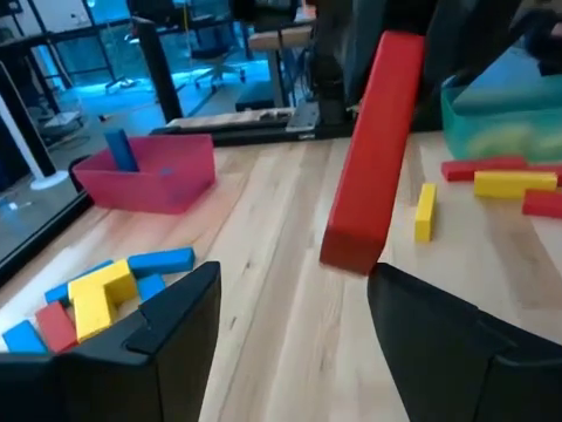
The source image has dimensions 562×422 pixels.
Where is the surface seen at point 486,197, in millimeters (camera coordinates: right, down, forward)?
(231, -15, 436)

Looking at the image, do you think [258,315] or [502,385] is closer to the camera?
[502,385]

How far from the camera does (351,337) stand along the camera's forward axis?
305 mm

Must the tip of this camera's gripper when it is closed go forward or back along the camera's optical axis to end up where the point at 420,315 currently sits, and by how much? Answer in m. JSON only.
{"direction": "back", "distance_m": 0.031}

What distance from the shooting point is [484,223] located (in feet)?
1.31

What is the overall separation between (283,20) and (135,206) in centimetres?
40.4

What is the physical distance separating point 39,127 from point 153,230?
12.527 feet

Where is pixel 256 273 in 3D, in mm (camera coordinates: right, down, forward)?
(-25, 64, 388)

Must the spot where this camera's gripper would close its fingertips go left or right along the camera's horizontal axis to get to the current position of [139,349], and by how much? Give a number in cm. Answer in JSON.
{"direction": "left", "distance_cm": 2.7}

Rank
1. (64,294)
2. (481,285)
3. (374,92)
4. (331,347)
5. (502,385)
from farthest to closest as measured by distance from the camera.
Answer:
(64,294) → (481,285) → (331,347) → (374,92) → (502,385)

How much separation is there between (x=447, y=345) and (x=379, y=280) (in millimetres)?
30

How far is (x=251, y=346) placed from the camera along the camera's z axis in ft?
1.02

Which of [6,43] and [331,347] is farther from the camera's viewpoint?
[6,43]

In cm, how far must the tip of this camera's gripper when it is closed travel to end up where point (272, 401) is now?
19.6

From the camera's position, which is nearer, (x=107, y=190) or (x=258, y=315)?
(x=258, y=315)

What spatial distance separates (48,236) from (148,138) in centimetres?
21.1

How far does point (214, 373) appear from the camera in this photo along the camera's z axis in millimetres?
294

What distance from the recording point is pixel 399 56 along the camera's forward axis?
0.12 meters

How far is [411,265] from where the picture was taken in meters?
0.36

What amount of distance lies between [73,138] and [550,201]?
12.857 ft

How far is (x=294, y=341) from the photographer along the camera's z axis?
309 mm

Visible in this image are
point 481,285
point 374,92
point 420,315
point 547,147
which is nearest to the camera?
point 420,315

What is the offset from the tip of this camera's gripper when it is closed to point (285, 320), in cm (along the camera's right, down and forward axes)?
(-0.1, 7.5, 22.1)

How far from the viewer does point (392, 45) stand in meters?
0.12

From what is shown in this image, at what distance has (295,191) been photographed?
51.8 centimetres

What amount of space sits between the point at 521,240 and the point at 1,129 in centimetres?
364.1

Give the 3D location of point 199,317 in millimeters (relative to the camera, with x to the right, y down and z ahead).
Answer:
(-17, 22, 79)
